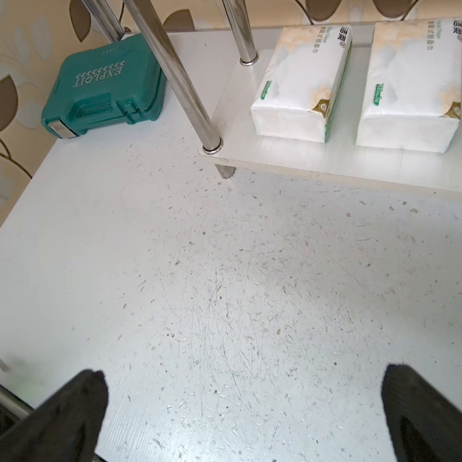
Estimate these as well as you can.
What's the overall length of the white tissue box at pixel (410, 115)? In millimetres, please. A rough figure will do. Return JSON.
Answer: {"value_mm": 134}
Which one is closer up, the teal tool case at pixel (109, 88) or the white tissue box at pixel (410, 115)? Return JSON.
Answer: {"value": "white tissue box"}
